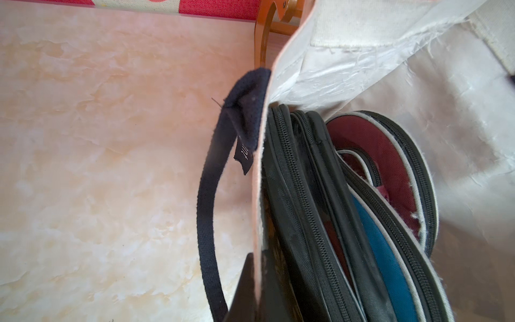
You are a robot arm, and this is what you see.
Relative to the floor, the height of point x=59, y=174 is 0.000 metres.
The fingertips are 0.201 metres off the floor.
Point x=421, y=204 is 0.198 metres above the floor.
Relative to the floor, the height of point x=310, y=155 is 0.194 metres.
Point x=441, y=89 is 0.212 metres above the floor.
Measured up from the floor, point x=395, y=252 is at 0.213 metres.
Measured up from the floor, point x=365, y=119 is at 0.183 metres.
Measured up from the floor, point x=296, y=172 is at 0.203 metres.
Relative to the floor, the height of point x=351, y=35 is 0.235 metres.
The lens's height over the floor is 0.303 metres.
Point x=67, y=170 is 0.000 metres above the floor.
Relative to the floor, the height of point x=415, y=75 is 0.204 metres.
